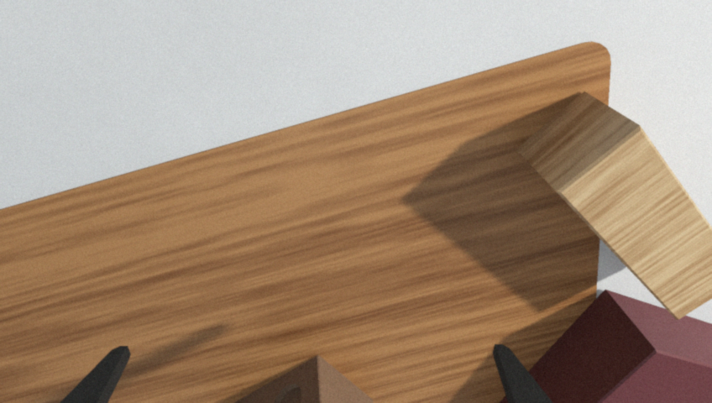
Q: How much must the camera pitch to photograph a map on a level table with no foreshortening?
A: 33°
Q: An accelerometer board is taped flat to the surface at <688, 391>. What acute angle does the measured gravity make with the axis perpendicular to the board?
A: 0°
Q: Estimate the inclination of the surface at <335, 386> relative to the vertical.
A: 0°
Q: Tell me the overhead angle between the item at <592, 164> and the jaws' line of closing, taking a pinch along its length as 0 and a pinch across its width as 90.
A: 44°
